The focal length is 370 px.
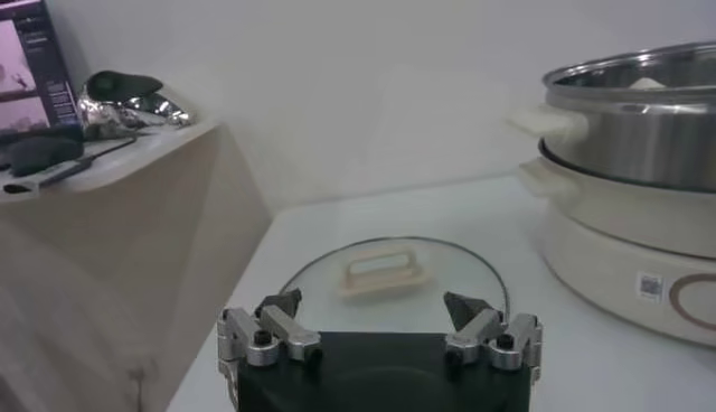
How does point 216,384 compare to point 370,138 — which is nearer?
point 216,384

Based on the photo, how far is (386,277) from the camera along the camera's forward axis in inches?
16.29

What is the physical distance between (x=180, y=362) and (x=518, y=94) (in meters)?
1.014

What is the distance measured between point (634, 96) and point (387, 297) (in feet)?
1.024

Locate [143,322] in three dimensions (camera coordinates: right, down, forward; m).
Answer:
(-0.532, 0.284, 0.898)

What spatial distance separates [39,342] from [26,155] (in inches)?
28.38

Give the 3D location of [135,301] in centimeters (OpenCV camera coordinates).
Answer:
(-53.5, 22.5, 87.3)

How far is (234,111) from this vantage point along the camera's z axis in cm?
69.3

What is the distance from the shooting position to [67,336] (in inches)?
36.10

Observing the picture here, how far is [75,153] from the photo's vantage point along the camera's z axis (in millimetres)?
490

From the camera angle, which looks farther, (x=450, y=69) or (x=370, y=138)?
(x=370, y=138)

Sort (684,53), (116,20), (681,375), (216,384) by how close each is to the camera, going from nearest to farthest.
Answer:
1. (681,375)
2. (216,384)
3. (684,53)
4. (116,20)

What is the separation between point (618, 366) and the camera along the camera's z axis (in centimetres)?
31.4

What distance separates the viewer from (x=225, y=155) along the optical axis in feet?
2.388

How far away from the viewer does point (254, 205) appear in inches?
30.37

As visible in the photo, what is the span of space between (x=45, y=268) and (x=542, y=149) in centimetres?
104.0

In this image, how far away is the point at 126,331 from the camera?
910 millimetres

